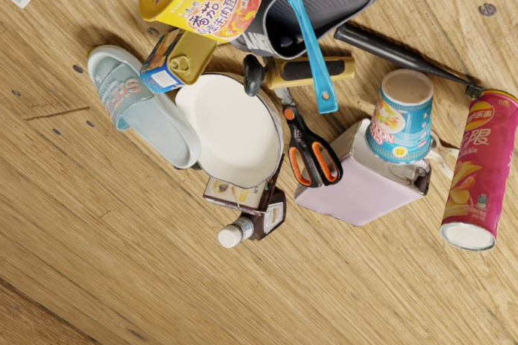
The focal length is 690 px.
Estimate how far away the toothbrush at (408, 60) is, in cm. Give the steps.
Edge pixels: (337, 28), (482, 91)
Actual size across the view ~ 21.0 cm
Size in the image = sqrt((482 - 337)**2 + (91 - 28)**2) = 158 px
Distance = focal length * actual size / size in the image = 690 * 21.0 / 158 = 91.7 cm
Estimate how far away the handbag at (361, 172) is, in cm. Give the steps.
Edge pixels: (368, 118), (303, 206)
Actual size across the view ~ 17.8 cm
Size in the image = sqrt((368 - 303)**2 + (206 - 118)**2) = 109 px
Distance = focal length * actual size / size in the image = 690 * 17.8 / 109 = 112.7 cm
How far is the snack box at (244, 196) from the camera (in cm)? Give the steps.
Edge pixels: (204, 189), (277, 190)
Actual size across the view ~ 12.9 cm
Size in the image = sqrt((277 - 204)**2 + (190 - 189)**2) = 73 px
Distance = focal length * actual size / size in the image = 690 * 12.9 / 73 = 121.9 cm
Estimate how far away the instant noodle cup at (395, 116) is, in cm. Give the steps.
Edge pixels: (399, 69), (399, 163)
Actual size across the view ~ 13.2 cm
Size in the image = 163 - 69 = 94 px
Distance = focal length * actual size / size in the image = 690 * 13.2 / 94 = 96.9 cm
